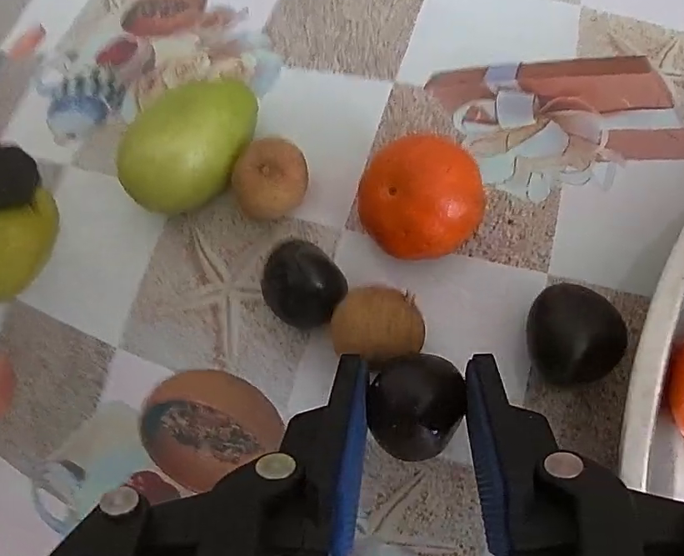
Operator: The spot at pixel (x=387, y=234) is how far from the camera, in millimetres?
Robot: 140
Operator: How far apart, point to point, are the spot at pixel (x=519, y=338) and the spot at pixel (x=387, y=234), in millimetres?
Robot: 50
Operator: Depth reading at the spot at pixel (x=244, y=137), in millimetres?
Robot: 163
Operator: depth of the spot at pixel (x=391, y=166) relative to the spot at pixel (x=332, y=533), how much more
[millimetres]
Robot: 66
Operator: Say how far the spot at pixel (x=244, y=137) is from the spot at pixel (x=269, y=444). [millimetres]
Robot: 98
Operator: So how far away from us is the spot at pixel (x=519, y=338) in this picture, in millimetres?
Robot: 144
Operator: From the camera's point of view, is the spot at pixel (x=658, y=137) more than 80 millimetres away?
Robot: yes
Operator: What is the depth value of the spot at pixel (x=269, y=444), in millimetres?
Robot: 148
